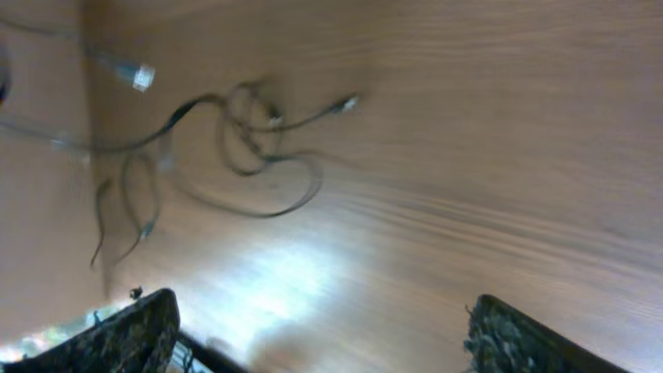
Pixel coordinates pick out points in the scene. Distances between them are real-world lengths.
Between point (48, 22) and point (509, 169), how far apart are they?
3.167 feet

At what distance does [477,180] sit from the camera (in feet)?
1.003

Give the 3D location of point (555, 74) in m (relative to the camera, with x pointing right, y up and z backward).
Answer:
(0.178, 0.088, -0.261)

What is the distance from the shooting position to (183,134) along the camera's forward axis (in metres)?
0.581

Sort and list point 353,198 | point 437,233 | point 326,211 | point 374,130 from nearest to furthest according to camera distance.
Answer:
point 437,233 < point 374,130 < point 353,198 < point 326,211

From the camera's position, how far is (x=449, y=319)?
337 millimetres

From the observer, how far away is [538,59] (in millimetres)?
267

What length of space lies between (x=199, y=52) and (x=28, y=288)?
0.702 m

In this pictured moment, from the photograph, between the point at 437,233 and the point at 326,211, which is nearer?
the point at 437,233

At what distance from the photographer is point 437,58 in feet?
1.029

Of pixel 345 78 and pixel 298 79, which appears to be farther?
pixel 298 79

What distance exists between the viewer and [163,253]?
67.9 centimetres

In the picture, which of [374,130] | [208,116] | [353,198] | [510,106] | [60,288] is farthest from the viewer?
[60,288]

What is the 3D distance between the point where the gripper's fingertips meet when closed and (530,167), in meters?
0.255

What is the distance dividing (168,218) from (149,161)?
122 millimetres

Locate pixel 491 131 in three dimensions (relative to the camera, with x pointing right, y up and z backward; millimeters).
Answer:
(143, 48, -294)

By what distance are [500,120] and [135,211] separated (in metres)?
0.731

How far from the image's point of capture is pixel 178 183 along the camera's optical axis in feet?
2.008

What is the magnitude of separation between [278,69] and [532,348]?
1.389 feet

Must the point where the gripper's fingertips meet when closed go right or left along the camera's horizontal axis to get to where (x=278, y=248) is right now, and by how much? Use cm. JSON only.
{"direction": "left", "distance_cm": 7.1}

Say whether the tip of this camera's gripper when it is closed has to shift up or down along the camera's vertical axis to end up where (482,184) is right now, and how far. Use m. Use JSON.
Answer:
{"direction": "up", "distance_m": 0.035}

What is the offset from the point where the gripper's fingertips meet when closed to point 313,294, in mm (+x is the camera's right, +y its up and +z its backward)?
(-20, -109, -349)

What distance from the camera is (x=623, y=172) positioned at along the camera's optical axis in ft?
0.802

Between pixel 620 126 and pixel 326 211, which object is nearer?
pixel 620 126

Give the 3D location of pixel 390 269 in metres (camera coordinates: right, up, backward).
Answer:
(0.068, -0.093, -0.372)

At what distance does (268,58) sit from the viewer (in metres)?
0.441

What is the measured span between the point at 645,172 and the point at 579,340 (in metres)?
0.142
